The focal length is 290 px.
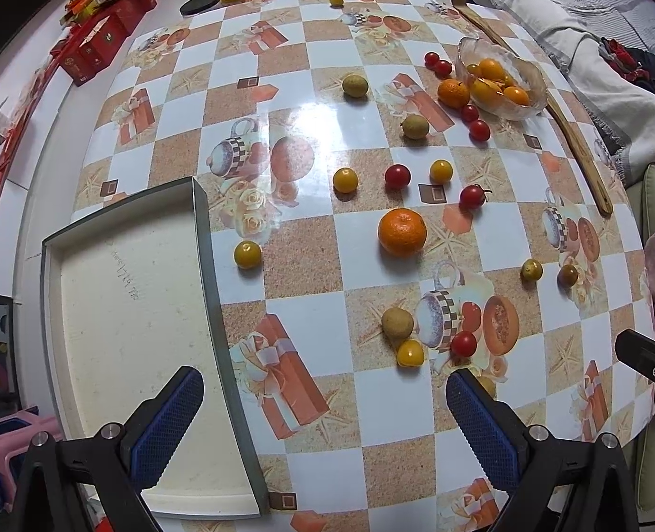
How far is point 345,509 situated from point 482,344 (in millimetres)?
192

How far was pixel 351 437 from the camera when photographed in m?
0.209

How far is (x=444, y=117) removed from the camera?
27.4cm

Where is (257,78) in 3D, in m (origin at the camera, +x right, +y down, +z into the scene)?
(-0.083, -0.228, 0.294)

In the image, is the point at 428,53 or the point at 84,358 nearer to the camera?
the point at 84,358

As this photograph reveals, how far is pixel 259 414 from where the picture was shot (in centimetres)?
21.4

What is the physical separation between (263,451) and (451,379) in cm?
18.5

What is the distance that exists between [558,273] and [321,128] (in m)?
0.286

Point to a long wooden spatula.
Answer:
(552, 109)

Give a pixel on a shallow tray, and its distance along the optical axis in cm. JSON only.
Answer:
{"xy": [131, 341], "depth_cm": 22.1}

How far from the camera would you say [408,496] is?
0.193m

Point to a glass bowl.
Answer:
[503, 80]

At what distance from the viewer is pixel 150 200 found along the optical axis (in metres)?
0.237

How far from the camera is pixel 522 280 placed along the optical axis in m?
0.234

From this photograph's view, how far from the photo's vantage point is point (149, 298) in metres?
0.231

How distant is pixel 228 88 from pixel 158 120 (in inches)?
3.74

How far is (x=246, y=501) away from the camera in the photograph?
18.6 centimetres

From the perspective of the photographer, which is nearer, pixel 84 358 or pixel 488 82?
pixel 84 358

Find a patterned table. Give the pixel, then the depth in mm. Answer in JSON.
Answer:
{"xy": [301, 104], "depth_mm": 281}

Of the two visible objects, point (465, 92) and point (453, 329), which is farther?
point (465, 92)

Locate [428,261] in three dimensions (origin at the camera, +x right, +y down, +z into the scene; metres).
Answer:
(0.086, -0.004, 0.240)
